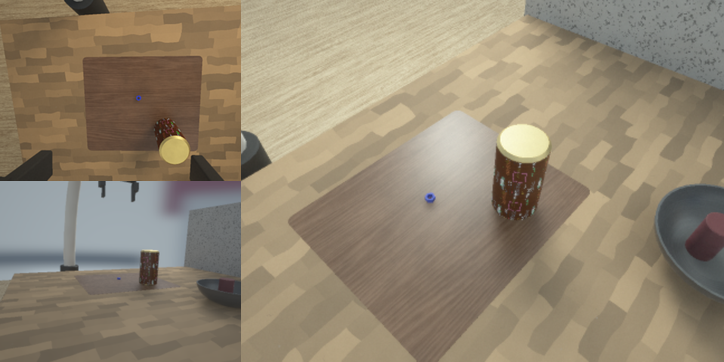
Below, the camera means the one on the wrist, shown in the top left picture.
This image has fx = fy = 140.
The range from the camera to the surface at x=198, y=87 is 37.8 centimetres.
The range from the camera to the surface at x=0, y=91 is 151.0 centimetres.
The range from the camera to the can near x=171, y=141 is 28.6 centimetres.
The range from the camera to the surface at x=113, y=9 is 125.6 centimetres.
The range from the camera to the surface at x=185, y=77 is 38.0 centimetres.
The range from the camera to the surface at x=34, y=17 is 136.5 centimetres.
